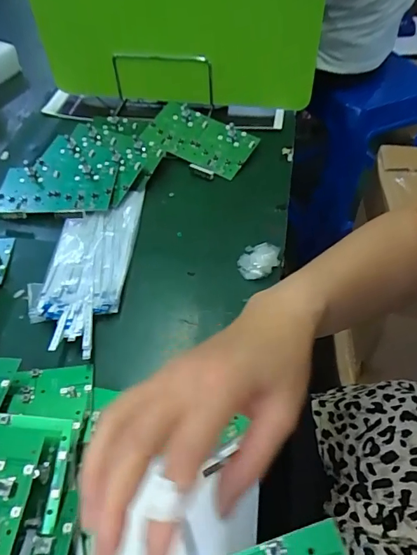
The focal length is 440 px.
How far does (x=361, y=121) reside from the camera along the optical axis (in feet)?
3.719

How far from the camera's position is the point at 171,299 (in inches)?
18.17

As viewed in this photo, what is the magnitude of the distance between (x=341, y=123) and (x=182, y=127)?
0.683 meters

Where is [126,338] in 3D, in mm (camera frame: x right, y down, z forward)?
(-81, 59, 433)

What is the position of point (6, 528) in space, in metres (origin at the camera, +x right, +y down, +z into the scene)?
(-0.129, 0.160, 0.282)

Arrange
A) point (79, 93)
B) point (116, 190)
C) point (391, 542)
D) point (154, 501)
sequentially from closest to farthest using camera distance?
1. point (154, 501)
2. point (391, 542)
3. point (116, 190)
4. point (79, 93)

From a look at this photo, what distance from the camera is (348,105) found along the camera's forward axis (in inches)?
43.37

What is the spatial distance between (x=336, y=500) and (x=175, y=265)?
277 millimetres

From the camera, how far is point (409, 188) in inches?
27.84

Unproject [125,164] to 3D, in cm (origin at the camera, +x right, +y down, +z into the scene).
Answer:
(-10.9, -15.0, 58.4)

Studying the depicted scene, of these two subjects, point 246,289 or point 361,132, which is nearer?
point 246,289

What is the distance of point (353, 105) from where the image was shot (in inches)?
43.12

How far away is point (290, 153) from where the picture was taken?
23.78 inches

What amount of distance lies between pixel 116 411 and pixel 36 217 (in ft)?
1.318

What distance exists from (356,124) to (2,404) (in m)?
1.085

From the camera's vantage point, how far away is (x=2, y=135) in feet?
2.697

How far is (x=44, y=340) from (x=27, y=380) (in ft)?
0.172

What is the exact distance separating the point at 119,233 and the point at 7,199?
0.578 ft

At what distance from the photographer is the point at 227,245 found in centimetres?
50.3

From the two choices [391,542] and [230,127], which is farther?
[230,127]

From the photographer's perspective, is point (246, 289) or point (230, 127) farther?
point (230, 127)

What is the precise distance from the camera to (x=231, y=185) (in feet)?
1.885

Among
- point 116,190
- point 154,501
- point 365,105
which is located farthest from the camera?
point 365,105
